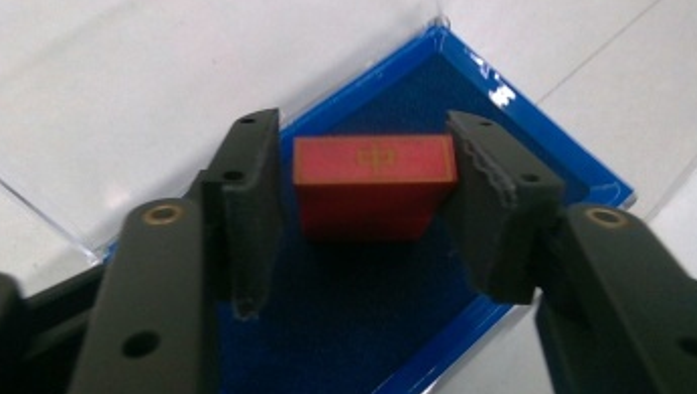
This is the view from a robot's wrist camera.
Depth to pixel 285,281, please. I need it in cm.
12.1 cm
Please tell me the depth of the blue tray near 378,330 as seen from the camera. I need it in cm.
11.7 cm
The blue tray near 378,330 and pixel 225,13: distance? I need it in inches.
5.4 in
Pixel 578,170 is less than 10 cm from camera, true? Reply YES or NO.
NO
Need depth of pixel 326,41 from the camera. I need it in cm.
16.9 cm
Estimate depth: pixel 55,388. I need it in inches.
2.3 in
